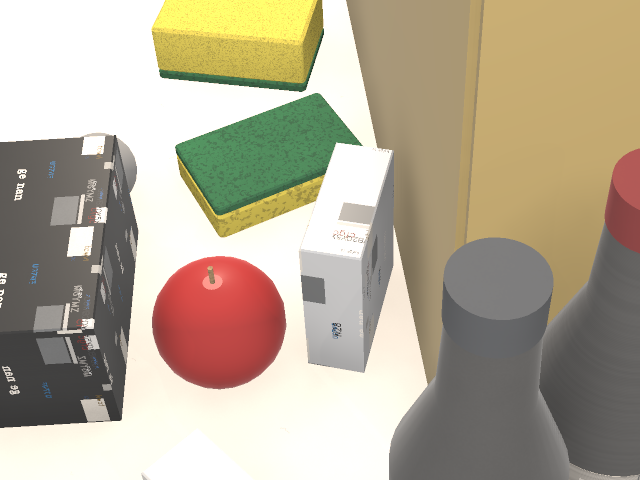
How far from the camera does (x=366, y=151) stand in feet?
1.844

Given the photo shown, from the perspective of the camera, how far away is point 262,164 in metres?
0.649

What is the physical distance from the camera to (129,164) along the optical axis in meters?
0.647

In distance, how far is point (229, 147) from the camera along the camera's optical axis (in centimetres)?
66.0

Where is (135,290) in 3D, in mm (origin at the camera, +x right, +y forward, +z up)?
(-100, 622, -27)

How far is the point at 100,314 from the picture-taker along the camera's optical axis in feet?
1.733

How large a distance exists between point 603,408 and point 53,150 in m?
0.328

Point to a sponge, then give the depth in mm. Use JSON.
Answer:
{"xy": [262, 163], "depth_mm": 650}

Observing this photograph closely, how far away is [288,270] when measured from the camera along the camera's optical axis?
24.70 inches

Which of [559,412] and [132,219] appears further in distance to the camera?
[132,219]

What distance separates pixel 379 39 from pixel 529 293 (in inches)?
12.97

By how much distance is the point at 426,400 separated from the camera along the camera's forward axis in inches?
14.20

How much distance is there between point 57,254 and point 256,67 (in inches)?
9.03

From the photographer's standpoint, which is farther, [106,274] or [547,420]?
[106,274]

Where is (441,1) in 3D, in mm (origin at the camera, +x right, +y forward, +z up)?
(43, 408, 85)

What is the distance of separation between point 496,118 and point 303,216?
27.7 centimetres

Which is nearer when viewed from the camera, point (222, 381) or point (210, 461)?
point (210, 461)

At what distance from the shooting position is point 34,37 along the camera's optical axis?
2.560 ft
